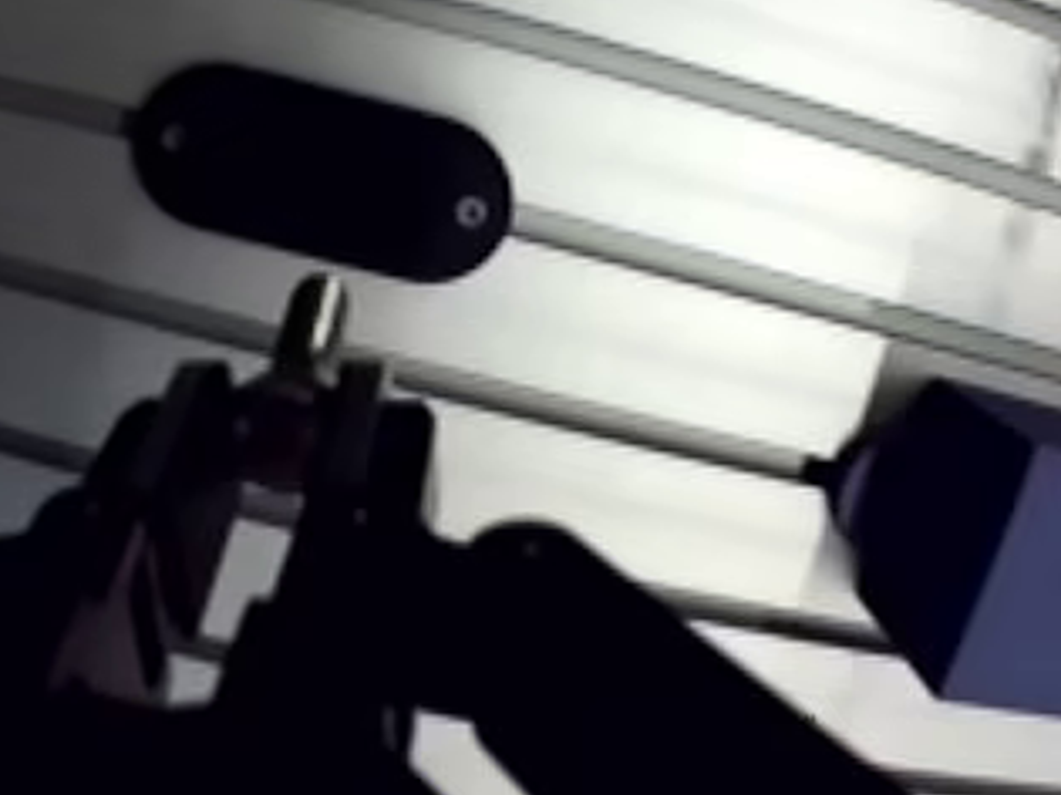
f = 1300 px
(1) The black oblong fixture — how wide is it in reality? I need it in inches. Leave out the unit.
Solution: 1.7
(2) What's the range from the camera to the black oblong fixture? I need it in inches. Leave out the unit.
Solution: 13.3
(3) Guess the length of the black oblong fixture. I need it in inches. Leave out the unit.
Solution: 4.1
